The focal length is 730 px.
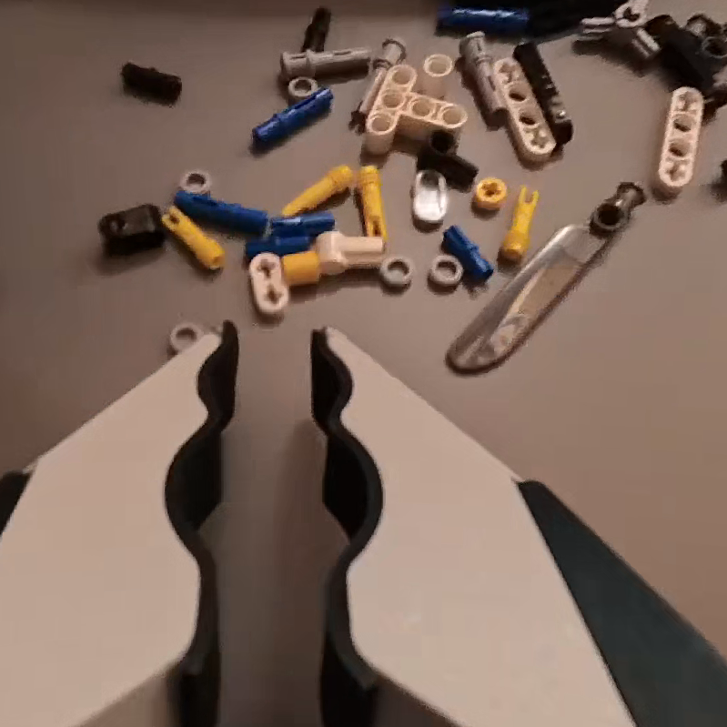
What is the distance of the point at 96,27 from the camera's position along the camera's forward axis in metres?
0.208

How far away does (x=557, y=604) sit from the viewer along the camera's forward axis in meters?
0.079

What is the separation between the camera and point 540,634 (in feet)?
0.247

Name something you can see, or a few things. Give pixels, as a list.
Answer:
- grey ring (185,336)

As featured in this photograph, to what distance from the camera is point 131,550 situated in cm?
7.9

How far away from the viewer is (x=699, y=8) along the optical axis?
0.224m

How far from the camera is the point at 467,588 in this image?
0.261 feet

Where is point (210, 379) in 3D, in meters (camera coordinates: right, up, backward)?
(-0.026, -0.003, -0.115)

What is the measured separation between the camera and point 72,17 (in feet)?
0.686

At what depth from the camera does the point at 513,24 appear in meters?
0.211
